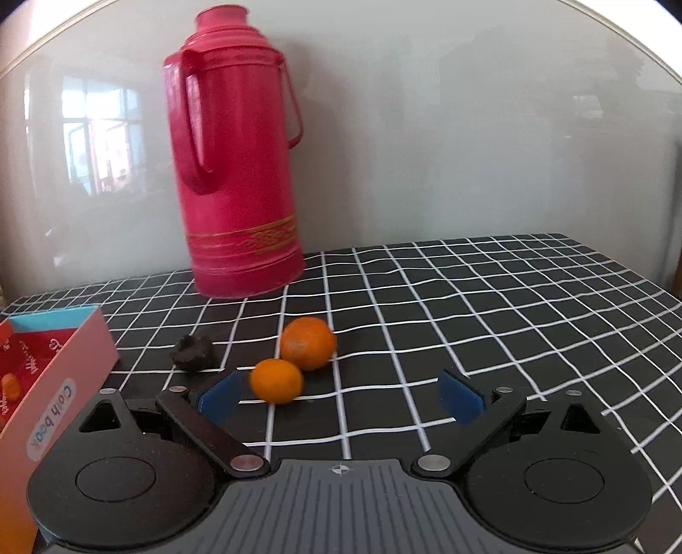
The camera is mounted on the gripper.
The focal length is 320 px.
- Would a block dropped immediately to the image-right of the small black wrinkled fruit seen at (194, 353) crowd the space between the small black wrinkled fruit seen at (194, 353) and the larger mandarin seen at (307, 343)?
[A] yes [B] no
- A
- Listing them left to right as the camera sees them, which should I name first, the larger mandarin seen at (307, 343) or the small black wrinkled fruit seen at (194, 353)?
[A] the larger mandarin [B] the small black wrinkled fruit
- B
